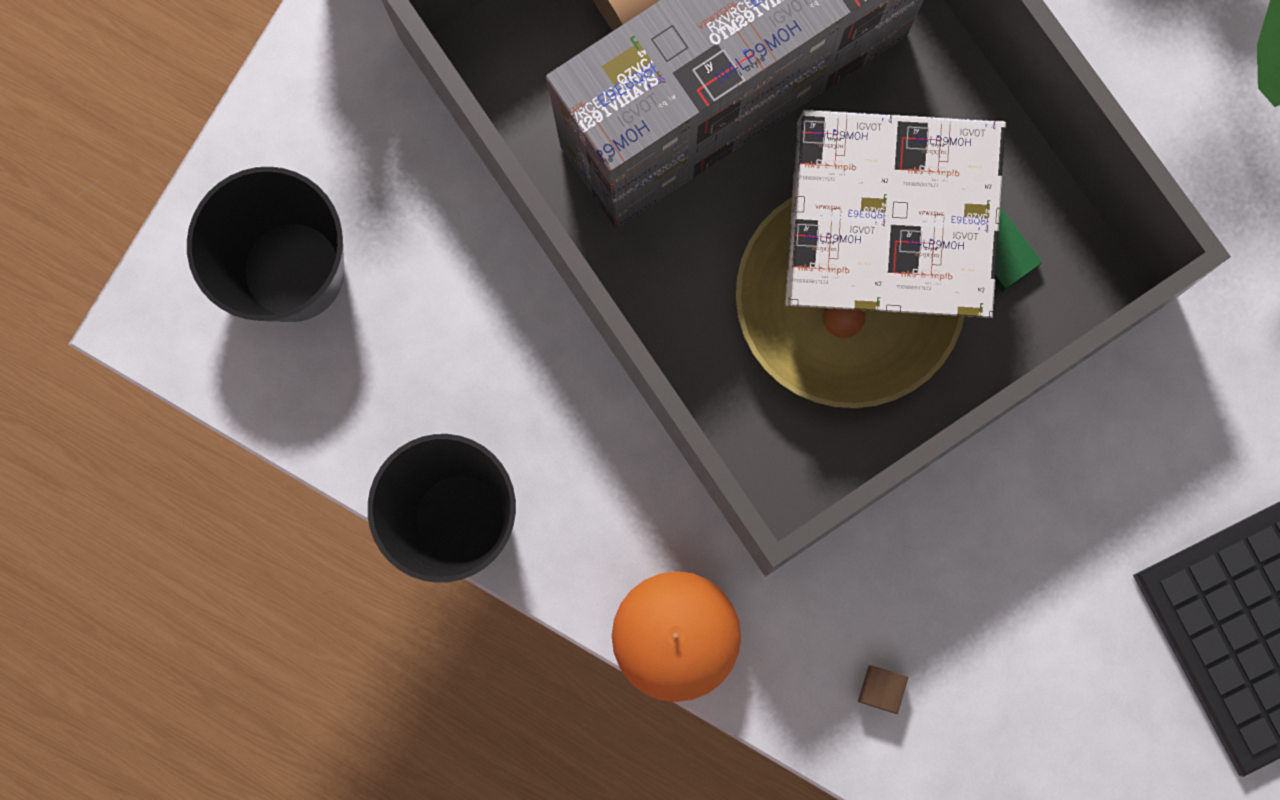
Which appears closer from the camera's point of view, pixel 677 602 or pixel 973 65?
pixel 677 602

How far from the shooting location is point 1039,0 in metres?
1.089

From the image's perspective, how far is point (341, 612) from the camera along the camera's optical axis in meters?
1.814

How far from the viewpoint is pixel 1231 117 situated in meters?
1.200

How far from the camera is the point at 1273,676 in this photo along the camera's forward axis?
3.734ft

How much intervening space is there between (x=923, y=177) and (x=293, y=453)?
0.411 metres

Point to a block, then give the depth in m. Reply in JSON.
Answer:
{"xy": [883, 689], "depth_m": 1.138}

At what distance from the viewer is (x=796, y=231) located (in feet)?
3.535

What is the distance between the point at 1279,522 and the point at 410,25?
0.576 m

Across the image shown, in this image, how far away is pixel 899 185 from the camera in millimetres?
1074

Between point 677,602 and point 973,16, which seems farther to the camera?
point 973,16

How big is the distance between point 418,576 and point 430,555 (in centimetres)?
7.9

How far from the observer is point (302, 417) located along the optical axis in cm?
119.1

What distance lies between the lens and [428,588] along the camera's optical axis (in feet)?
5.952

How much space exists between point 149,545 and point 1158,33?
1053mm

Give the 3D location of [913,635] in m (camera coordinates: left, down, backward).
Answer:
(-0.161, 0.139, -1.164)

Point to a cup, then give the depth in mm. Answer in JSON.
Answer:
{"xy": [267, 246], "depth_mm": 1202}

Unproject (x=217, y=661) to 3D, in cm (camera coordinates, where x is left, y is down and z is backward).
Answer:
(38.8, 24.0, -181.1)

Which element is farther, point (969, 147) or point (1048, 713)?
point (1048, 713)
